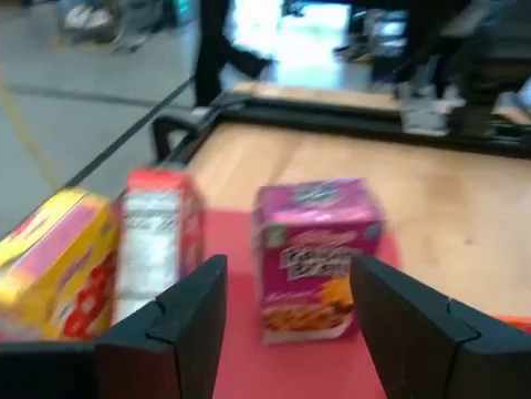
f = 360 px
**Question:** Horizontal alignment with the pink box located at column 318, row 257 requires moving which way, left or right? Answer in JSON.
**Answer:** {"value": "right"}

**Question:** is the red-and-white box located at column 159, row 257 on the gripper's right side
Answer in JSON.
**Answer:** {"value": false}

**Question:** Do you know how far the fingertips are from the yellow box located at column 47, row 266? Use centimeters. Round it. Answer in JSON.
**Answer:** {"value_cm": 13}

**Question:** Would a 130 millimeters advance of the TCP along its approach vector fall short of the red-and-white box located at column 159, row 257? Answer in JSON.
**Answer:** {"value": false}

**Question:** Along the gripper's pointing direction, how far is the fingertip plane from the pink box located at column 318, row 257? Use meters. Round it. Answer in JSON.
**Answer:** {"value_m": 0.10}

